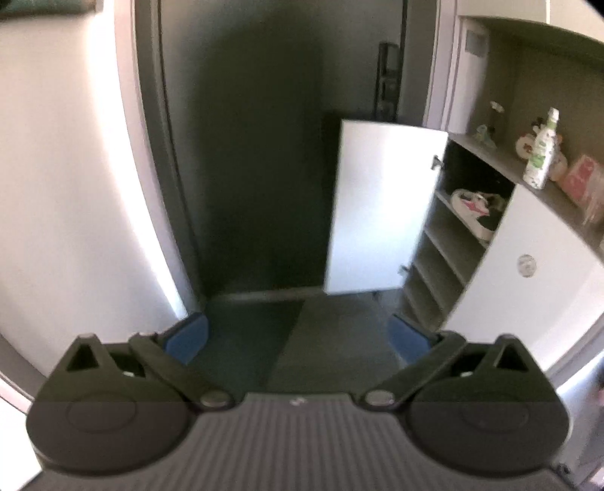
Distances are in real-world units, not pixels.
the point at (220,367) to the point at (343,331) dist: 0.60 m.
distant one of the point at (321,40), the point at (220,367): The point at (220,367).
farther object (the point at (283,63) | the point at (343,331)): The point at (343,331).
range to the point at (185,228): 1.19 m.
measured depth of the point at (350,283): 1.24 m.
the point at (173,269) distance to camera: 1.14 m.
distance the point at (185,228) to the point at (173,269): 0.19 m.
